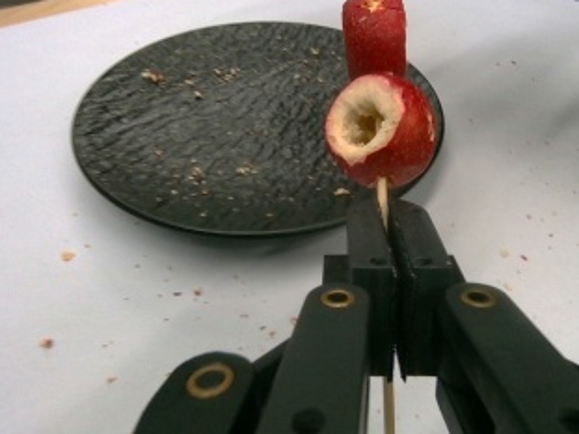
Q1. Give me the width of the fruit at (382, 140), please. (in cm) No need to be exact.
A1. 3 cm.

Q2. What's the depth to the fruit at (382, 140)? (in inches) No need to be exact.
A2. 4 in.

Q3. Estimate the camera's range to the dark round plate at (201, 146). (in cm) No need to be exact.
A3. 23 cm.

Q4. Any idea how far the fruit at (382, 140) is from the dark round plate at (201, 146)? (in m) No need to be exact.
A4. 0.16 m.

